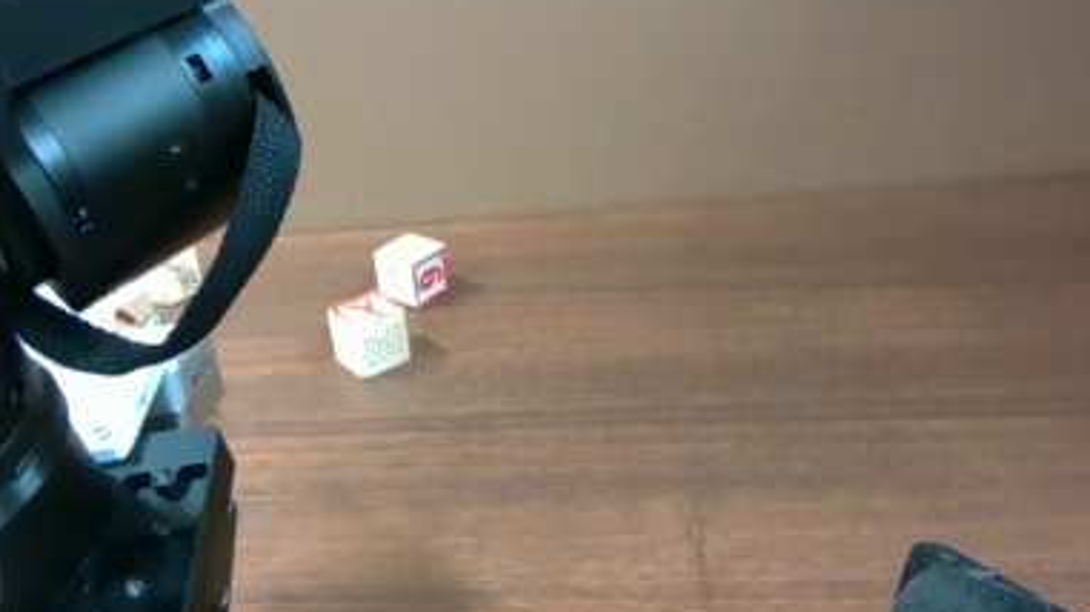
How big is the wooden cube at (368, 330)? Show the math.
Real span ≈ 3.9 cm
Edges: (362, 296), (377, 372)
Span in pixels = √((377 − 362)² + (372 − 296)²) = 77 px
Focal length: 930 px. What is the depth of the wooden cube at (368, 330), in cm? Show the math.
Depth = focal length × real span / span in pixels = 930 × 3.9 / 77 = 47.1 cm
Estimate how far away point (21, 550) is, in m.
0.190
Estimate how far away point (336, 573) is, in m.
0.350
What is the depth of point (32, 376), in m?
0.196
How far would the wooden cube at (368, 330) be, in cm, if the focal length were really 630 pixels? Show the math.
Depth = focal length × real span / span in pixels = 630 × 3.9 / 77 = 31.9 cm
